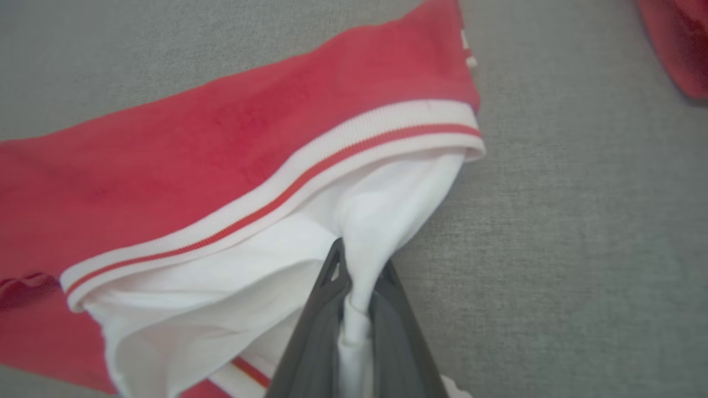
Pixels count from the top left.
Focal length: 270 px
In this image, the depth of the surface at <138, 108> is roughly 0.147m.
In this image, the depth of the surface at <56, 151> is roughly 0.148m.
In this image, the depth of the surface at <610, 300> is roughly 0.083m.
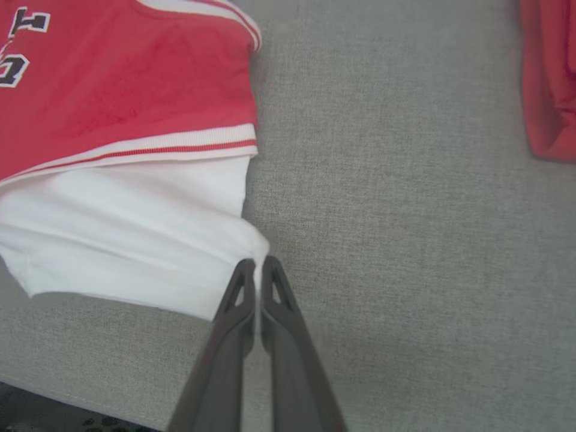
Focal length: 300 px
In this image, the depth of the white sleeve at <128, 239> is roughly 0.126m.
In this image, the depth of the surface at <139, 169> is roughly 0.141m.
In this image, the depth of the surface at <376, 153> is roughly 0.156m.
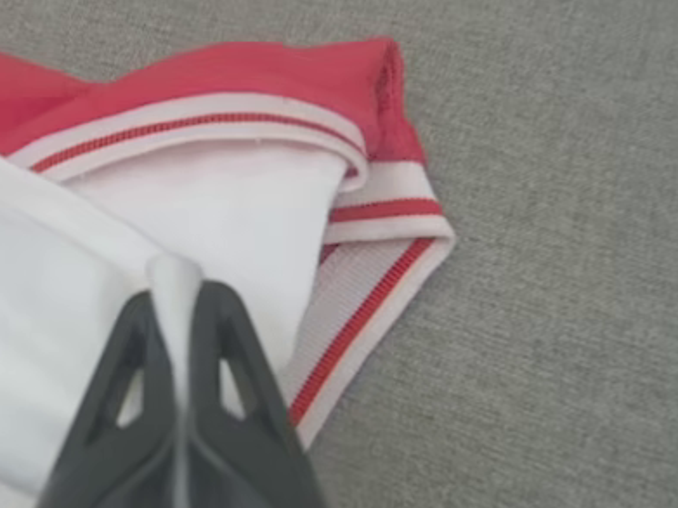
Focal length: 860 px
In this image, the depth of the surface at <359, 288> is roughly 0.178m.
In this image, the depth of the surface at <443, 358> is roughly 0.179m.
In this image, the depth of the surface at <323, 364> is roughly 0.174m.
